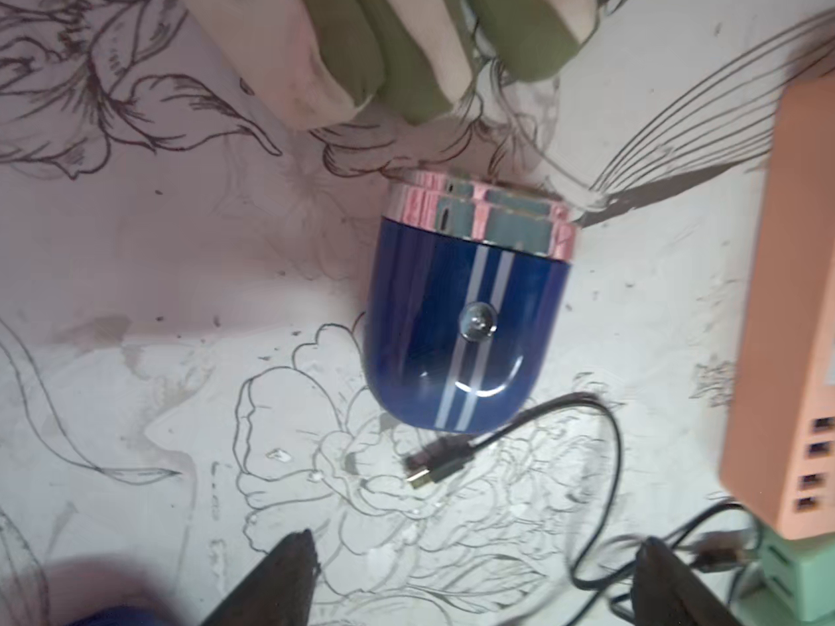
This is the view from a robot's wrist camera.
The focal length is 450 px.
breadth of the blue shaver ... 5.4 cm
